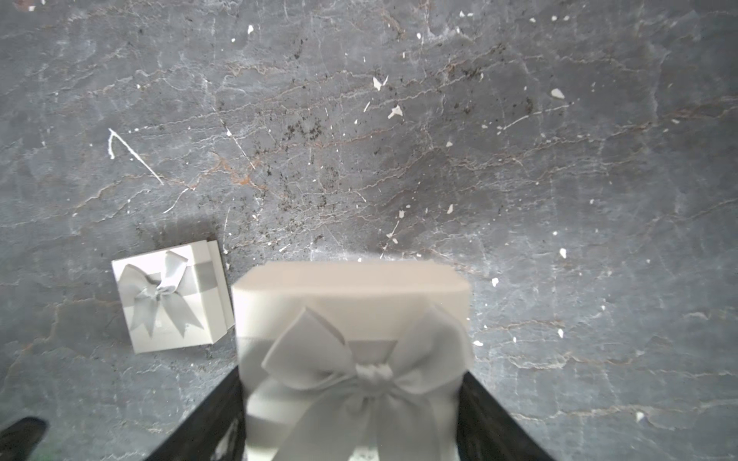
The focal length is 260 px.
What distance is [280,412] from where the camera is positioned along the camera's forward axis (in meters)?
0.08

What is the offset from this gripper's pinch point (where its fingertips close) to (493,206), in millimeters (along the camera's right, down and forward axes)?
(101, -67, 96)

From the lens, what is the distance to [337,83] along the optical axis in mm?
199

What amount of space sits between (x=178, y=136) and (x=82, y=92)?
10.3 cm

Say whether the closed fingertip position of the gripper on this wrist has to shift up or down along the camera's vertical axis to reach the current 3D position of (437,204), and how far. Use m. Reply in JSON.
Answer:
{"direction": "up", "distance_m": 0.070}

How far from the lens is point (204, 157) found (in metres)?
0.22

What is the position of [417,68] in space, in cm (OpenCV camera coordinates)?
(4.5, -11.2, 19.0)

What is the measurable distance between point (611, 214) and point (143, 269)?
1.131ft

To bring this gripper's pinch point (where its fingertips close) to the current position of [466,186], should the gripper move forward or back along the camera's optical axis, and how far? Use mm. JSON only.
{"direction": "forward", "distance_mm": 97}

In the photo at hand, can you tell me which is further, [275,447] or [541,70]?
[541,70]

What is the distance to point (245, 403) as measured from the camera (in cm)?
8.0

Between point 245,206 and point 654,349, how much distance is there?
32.4 cm

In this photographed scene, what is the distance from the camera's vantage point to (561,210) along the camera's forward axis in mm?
185

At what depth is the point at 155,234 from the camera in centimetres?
23.5

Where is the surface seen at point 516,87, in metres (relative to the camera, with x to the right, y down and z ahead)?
(0.114, -0.095, 0.182)

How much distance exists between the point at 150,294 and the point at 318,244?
132mm

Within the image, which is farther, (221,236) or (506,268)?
(221,236)

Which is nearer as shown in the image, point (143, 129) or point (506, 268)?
point (506, 268)

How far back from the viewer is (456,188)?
19.4 centimetres

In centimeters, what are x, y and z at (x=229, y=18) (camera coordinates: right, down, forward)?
(-10.1, -15.9, 20.7)

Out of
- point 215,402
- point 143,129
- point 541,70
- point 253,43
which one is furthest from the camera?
point 143,129

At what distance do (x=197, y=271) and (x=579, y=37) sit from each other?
31.1 cm

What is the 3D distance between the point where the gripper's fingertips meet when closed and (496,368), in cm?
15.9

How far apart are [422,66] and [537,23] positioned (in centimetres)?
8.0

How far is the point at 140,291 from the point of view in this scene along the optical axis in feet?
0.65

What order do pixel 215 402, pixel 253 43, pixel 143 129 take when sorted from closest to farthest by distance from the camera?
1. pixel 215 402
2. pixel 253 43
3. pixel 143 129

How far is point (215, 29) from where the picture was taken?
0.21m
